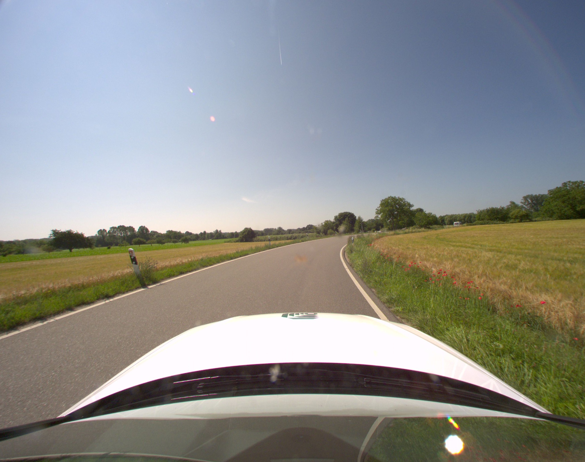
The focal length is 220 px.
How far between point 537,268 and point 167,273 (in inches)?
483

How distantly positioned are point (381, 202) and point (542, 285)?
236ft

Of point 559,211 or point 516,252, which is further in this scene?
point 559,211

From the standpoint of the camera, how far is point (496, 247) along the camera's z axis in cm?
1435

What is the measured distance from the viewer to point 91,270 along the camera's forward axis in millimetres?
14555

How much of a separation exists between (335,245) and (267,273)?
1545 centimetres

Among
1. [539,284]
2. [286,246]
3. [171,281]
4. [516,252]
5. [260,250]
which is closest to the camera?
[539,284]

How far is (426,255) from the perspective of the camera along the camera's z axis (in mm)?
11073

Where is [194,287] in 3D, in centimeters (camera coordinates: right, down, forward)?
(-275, 155, 593)

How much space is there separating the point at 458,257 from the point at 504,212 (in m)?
97.0

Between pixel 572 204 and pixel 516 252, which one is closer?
pixel 516 252

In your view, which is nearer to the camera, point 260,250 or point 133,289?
point 133,289

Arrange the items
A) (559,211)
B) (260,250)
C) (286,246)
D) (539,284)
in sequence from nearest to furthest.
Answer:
(539,284) → (260,250) → (286,246) → (559,211)

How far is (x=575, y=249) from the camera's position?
10851 mm

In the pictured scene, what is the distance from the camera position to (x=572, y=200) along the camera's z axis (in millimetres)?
72433

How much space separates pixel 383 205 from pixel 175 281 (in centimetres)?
7562

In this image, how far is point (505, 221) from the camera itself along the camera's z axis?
246 ft

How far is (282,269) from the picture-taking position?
870 cm

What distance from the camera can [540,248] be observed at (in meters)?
12.3

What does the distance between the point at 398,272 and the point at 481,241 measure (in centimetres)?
1761

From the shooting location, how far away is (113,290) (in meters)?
5.36

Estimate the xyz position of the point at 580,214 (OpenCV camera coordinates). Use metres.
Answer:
(95.64, -5.00, 73.79)

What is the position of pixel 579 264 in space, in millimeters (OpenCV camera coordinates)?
(9359, 1140, 7250)
